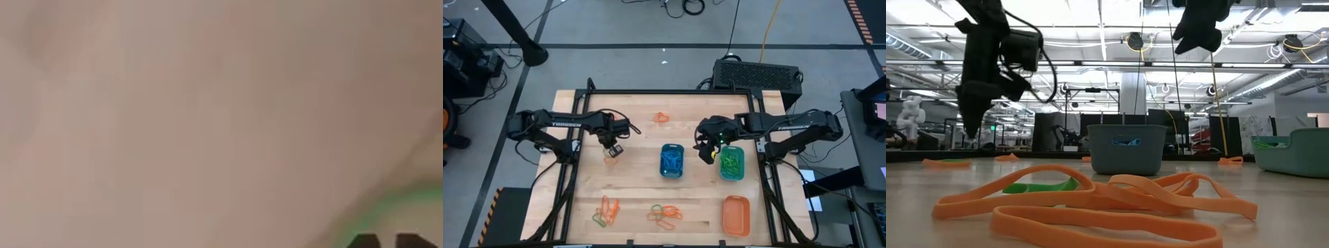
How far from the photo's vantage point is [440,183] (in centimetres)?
14.6

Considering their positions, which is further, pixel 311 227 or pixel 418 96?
pixel 311 227

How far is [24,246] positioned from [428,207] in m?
0.135

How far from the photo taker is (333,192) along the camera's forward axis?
157 millimetres

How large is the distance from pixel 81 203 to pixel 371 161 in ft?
0.309

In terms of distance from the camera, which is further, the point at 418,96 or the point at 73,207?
the point at 73,207

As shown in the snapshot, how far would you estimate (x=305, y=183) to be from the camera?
0.521ft

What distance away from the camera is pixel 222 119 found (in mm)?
161

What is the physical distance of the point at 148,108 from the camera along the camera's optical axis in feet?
0.549

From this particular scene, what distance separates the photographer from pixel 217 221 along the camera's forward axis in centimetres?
17.2

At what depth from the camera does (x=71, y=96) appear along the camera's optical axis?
0.174 meters

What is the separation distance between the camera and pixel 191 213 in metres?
0.174

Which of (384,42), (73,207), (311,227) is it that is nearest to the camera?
(384,42)

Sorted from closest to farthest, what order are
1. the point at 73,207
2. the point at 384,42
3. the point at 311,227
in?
the point at 384,42, the point at 311,227, the point at 73,207

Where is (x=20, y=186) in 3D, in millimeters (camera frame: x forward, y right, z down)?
(190, -63, 21)

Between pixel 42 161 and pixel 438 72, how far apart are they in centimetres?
12.4

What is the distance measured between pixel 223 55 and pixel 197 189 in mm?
43

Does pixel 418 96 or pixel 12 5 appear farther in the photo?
pixel 12 5

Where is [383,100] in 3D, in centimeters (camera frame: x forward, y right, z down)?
(14.5, 4.4, -0.6)

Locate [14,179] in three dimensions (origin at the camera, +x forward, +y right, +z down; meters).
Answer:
(0.190, -0.065, 0.019)

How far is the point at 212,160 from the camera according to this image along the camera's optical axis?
16.6 cm

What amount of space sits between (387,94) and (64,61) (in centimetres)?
9.3
